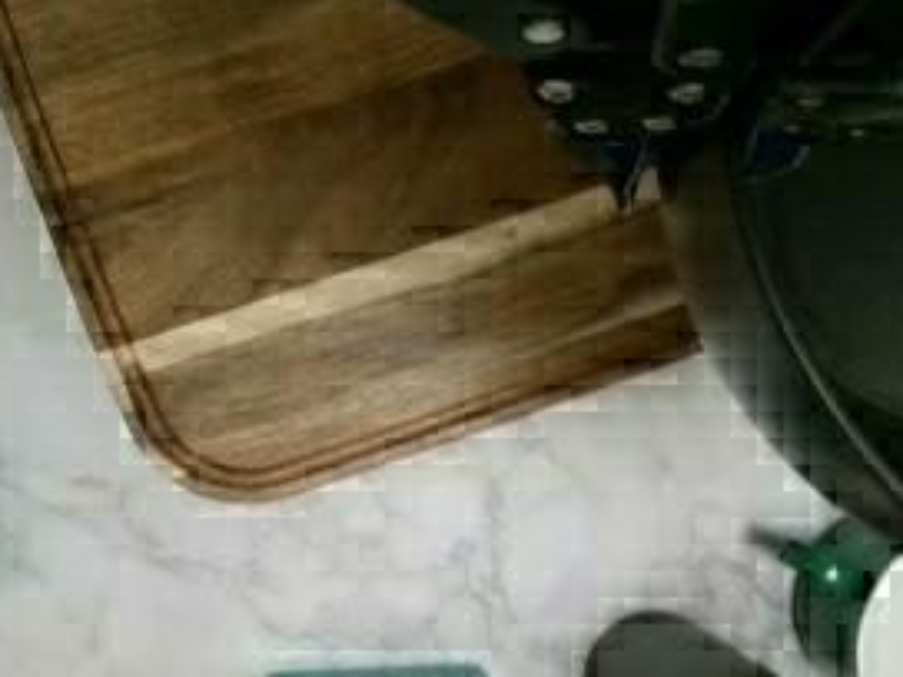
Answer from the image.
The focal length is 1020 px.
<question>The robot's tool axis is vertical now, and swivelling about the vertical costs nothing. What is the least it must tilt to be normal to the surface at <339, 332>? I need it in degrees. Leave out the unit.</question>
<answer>2</answer>
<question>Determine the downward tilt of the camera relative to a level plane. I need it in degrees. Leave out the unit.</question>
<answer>86</answer>
